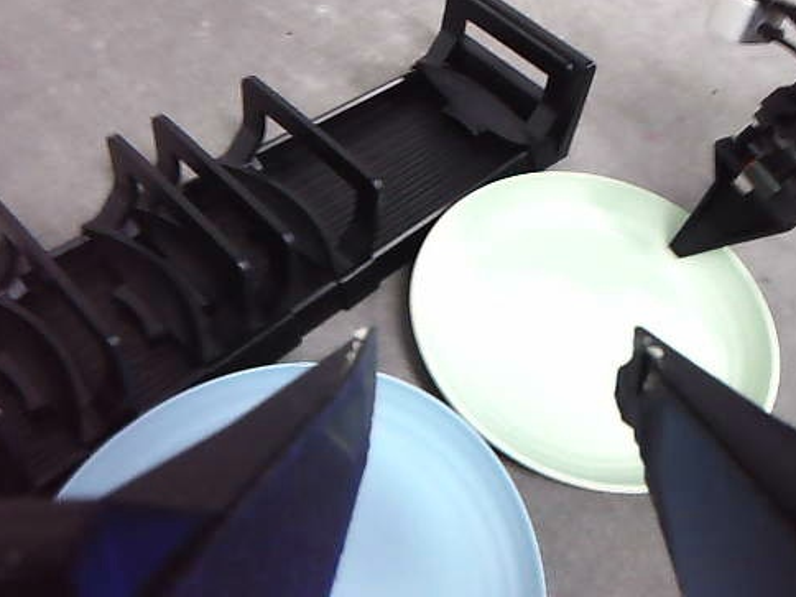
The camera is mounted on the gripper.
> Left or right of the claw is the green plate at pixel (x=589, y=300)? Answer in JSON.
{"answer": "right"}
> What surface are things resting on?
They are resting on a plain grey surface.
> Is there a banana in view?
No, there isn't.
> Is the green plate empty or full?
The green plate is empty.
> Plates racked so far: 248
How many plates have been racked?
248 plates
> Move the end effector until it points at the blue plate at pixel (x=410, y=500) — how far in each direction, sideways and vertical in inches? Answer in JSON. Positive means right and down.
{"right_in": -1.6, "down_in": 6.7}
